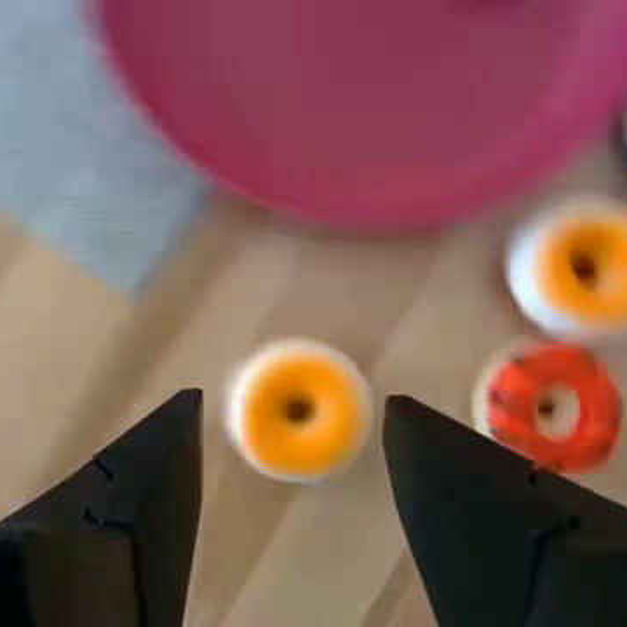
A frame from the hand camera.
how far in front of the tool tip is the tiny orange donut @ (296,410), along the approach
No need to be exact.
11 cm
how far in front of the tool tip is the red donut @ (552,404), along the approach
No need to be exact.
11 cm
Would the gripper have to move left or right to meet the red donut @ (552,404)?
right
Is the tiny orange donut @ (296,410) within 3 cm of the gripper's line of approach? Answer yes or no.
no
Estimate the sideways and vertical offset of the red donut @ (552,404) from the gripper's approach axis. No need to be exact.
right 12 cm; down 6 cm
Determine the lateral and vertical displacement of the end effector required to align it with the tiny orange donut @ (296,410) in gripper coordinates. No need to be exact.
right 1 cm; down 6 cm
